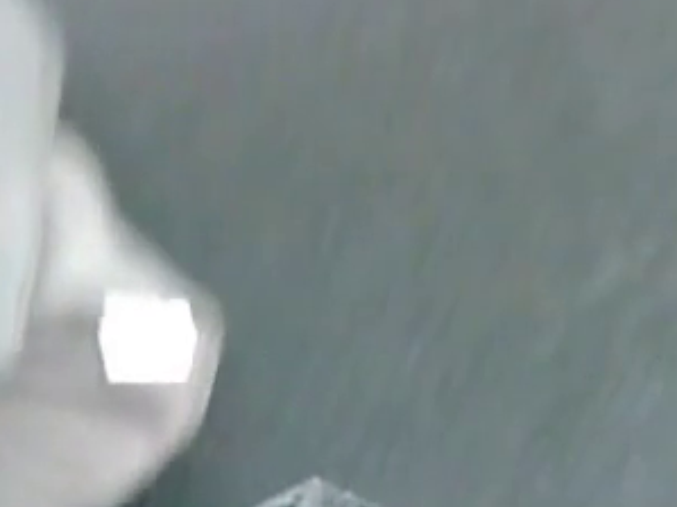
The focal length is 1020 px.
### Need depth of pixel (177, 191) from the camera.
22.9 cm

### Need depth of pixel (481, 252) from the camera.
20.9 cm

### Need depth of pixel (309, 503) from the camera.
12.1 cm

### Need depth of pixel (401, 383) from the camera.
19.4 cm

